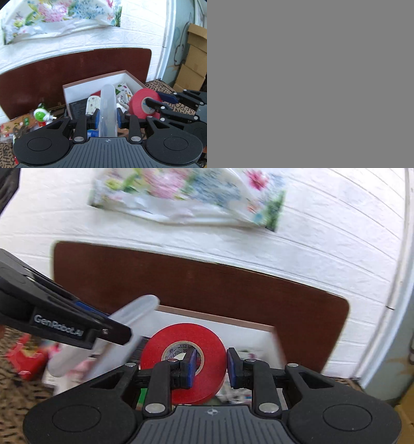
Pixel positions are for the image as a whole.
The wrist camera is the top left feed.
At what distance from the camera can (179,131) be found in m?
0.055

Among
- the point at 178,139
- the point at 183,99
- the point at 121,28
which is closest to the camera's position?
the point at 178,139

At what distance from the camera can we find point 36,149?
1.50 inches

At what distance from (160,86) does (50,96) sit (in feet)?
2.135

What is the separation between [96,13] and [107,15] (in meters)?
0.042

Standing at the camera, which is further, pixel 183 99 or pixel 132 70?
pixel 132 70

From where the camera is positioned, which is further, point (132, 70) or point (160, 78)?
point (160, 78)

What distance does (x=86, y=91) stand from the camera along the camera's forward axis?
16.58 inches

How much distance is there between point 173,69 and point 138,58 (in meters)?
0.700

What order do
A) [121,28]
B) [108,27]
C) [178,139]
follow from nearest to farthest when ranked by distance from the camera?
[178,139]
[108,27]
[121,28]

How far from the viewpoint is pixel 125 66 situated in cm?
47.6

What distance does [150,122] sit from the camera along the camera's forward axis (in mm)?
82

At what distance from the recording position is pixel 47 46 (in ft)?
0.911

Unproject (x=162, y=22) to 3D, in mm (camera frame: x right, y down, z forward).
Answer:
(389, -468, 487)

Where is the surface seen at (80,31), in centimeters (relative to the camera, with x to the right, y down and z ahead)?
(-10.4, -21.6, 31.6)

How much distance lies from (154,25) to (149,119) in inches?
24.83

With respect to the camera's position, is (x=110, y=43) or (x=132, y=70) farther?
(x=132, y=70)

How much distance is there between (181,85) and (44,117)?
1.393 meters

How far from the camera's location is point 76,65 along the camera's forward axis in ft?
1.159

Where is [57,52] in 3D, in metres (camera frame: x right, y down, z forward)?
(-0.190, -0.135, 0.312)

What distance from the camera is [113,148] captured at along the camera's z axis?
0.050 meters

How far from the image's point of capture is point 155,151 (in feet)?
0.141

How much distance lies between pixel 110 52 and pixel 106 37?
77 millimetres
